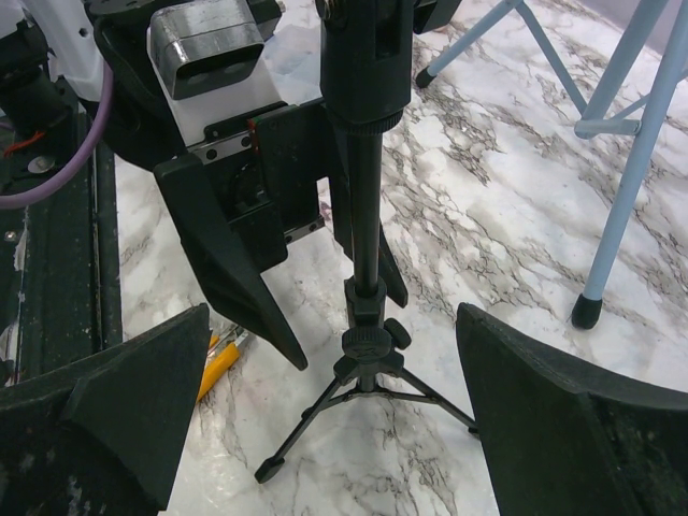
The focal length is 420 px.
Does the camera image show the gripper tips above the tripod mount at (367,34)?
no
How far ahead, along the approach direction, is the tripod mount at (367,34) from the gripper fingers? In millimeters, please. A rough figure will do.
14
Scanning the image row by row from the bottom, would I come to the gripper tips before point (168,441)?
no
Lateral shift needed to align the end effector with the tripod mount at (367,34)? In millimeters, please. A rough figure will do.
right 10
